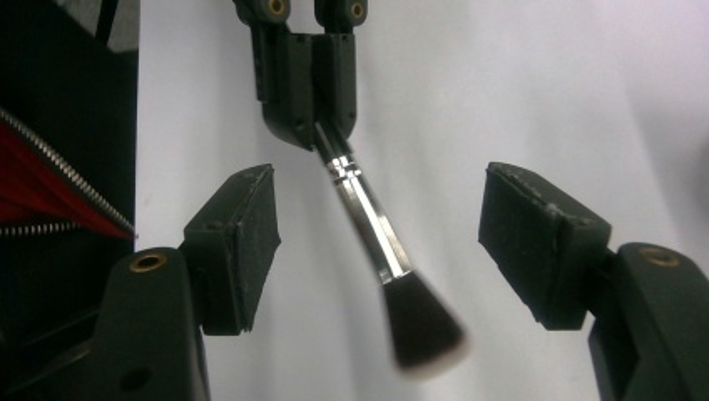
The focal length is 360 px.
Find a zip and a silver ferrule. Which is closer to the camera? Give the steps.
Zip: pixel (42, 229), depth ≈ 18.3 cm
Silver ferrule: pixel (387, 254), depth ≈ 12.1 cm
Compare the depths: 12.1 < 18.3
Closer to the camera: silver ferrule
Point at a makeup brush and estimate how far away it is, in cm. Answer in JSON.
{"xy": [428, 341], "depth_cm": 11.5}
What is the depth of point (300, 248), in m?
0.19
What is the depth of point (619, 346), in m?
0.06
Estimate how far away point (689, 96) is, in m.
0.20
